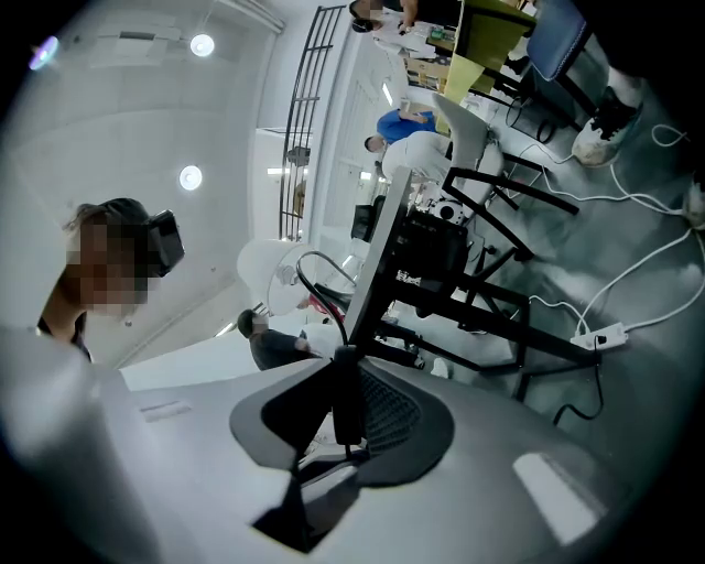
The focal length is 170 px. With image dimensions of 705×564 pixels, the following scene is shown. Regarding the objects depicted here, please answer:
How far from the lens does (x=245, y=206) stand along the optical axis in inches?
163.03

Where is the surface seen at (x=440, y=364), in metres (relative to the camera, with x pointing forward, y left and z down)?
(1.182, -0.746, 0.699)

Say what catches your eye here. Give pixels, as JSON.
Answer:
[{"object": "cord", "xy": [332, 307]}, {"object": "power strip", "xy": [609, 328]}]

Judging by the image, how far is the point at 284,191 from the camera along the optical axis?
12.274ft

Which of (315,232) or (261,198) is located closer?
(315,232)

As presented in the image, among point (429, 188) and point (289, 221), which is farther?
point (289, 221)

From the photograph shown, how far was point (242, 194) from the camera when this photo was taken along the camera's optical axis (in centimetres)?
392.3

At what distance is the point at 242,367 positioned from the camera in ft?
5.86

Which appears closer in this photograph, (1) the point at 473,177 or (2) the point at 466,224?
(1) the point at 473,177

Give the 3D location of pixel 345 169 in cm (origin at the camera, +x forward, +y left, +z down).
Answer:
(336.7, 7.8, -246.8)

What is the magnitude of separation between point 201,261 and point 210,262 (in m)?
0.30

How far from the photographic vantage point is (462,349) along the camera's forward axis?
1016 mm

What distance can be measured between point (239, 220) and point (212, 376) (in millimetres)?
4237

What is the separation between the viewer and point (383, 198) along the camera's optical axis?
1.15 meters

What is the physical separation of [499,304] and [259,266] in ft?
3.76

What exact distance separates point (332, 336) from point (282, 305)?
1051 millimetres

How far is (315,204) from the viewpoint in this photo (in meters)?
3.33

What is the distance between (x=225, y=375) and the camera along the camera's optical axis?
1.62 metres
